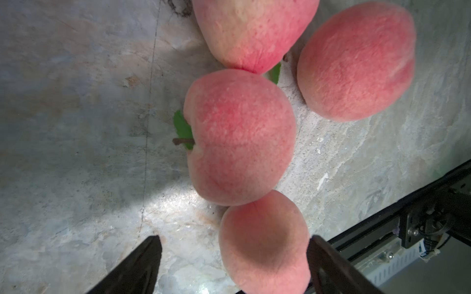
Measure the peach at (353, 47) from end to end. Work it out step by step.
True span ~ 7.2 cm
Edges: (338, 13), (381, 110)
Span in pixels = sqrt((381 - 338)**2 + (110 - 13)**2) = 106 px
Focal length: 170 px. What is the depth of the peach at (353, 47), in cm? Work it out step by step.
Distance from the camera = focal length * true span / span in pixels = 170 * 7.2 / 106 = 11.5 cm
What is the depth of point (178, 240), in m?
0.154
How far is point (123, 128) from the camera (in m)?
0.122
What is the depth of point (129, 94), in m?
0.120
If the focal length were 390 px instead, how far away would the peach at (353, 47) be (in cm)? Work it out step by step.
Distance from the camera = focal length * true span / span in pixels = 390 * 7.2 / 106 = 26.5 cm
